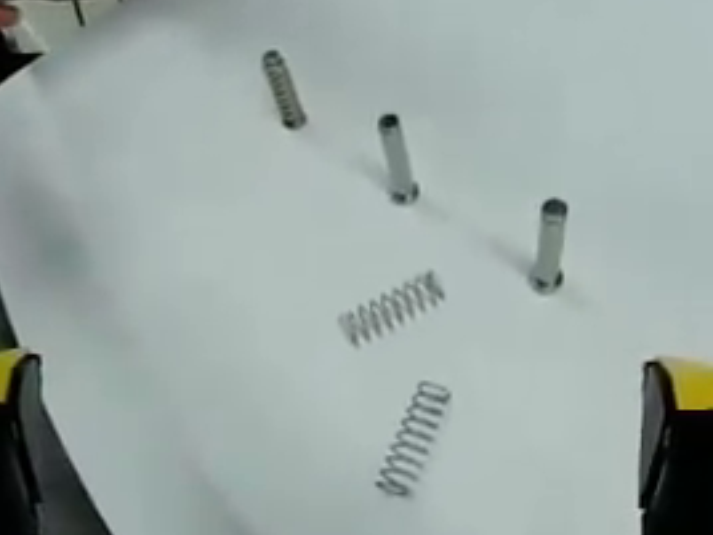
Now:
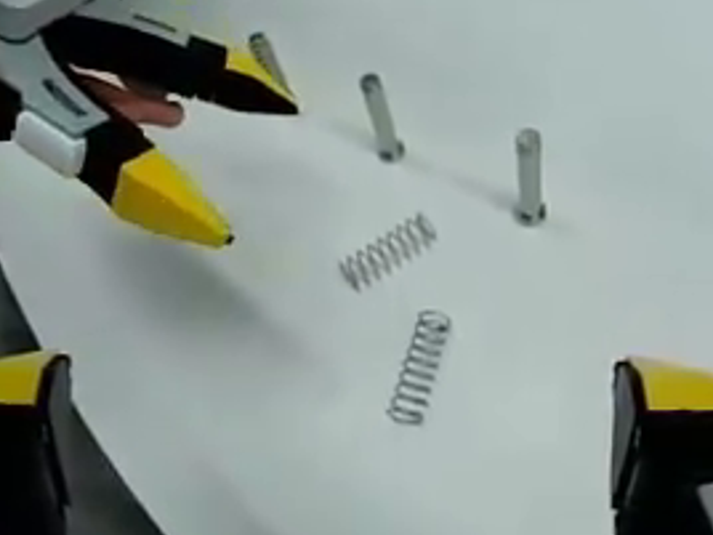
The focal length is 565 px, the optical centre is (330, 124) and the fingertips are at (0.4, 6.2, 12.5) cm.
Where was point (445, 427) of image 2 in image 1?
[438, 498]
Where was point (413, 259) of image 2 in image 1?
[418, 318]
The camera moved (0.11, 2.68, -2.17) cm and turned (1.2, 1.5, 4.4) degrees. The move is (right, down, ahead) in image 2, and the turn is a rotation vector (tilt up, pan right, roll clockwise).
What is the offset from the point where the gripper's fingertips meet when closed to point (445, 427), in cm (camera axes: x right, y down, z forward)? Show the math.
Match in image 1: (438, 498)
Lens distortion: too large to triangulate
Depth: about 21.4 cm
Right of the camera: about 4.9 cm
Down from the camera: about 13.0 cm
Offset = (right, down, depth) - fingertips = (4.9, 13.0, 21.4) - (0.4, 6.2, 12.5) = (4.5, 6.8, 8.9) cm
Between the fingers? no
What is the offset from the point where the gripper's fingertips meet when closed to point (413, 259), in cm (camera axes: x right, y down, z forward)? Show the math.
Match in image 1: (418, 318)
Lens distortion: too large to triangulate
Depth: about 28.5 cm
Right of the camera: about 4.3 cm
Down from the camera: about 7.0 cm
Offset = (right, down, depth) - fingertips = (4.3, 7.0, 28.5) - (0.4, 6.2, 12.5) = (3.9, 0.8, 16.0) cm
Between the fingers? no
